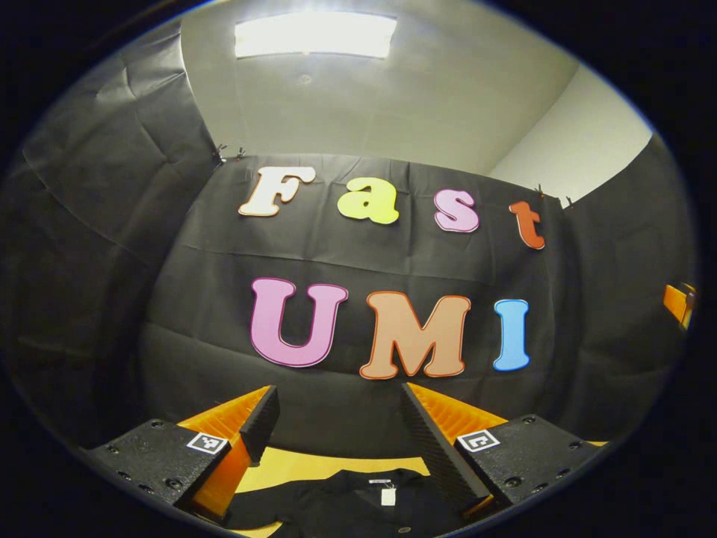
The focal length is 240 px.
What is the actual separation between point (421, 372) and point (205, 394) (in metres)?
0.646

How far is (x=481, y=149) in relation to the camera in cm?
182.3

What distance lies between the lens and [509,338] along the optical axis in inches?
25.25

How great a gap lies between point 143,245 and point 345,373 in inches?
31.15

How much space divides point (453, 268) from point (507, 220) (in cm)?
44.4

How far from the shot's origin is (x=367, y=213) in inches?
33.24

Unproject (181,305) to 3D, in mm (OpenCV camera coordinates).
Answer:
(-579, 138, 610)

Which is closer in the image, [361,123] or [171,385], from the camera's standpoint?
[171,385]

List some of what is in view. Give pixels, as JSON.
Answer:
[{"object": "yellow table", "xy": [299, 465]}, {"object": "black garment", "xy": [340, 505]}]

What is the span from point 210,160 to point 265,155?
0.287 metres

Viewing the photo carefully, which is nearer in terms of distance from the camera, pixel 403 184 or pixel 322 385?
pixel 322 385

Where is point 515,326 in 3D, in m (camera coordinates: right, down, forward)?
(0.543, 0.220, 0.660)

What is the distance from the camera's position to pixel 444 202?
91.2cm

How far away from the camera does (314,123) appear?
171.7 cm

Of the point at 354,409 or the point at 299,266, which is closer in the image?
the point at 354,409

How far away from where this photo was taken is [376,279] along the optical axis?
2.381 ft

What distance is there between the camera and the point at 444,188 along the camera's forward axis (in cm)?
95.6

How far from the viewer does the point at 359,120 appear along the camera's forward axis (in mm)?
1685
